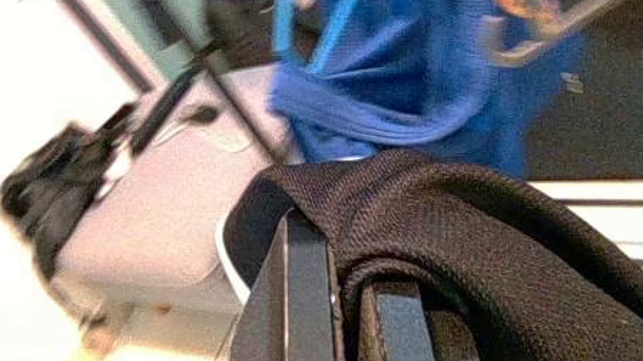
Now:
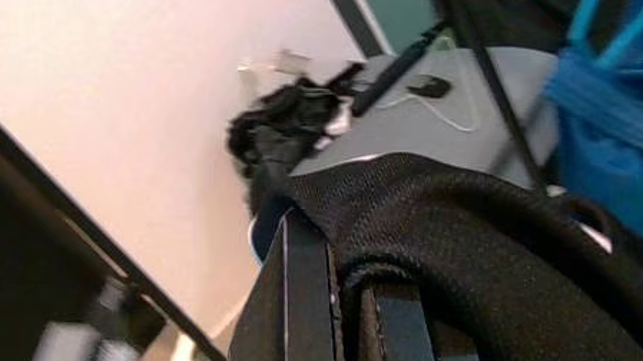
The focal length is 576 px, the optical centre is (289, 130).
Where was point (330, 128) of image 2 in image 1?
[108, 173]
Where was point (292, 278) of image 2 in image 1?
on the gripper
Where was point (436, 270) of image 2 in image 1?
on the gripper
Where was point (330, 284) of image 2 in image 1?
on the gripper
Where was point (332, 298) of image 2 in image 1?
on the gripper
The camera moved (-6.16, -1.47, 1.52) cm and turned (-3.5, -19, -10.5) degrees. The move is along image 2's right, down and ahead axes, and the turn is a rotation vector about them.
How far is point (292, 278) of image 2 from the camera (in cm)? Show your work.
Match in image 1: it moves with the camera, so can't triangulate
Depth by eye ≈ 7.9 cm
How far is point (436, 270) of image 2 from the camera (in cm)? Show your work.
Match in image 1: it moves with the camera, so can't triangulate
Depth by eye ≈ 8.2 cm
